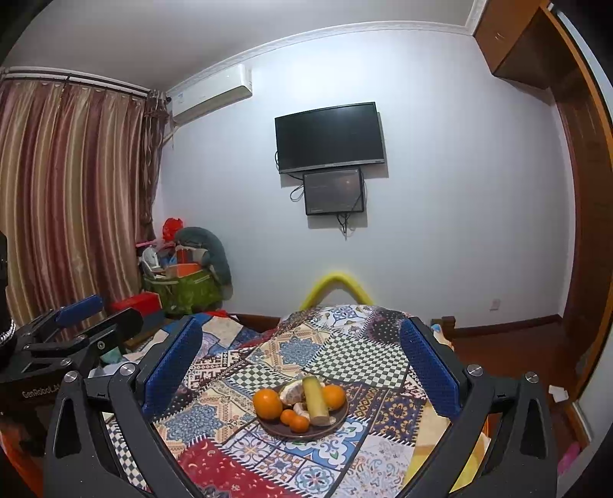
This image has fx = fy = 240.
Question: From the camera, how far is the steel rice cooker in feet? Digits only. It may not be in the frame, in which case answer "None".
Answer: None

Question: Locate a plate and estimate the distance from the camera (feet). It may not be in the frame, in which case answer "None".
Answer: x=303, y=431, 1.2 ft

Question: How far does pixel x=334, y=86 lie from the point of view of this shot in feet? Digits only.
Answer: 4.6

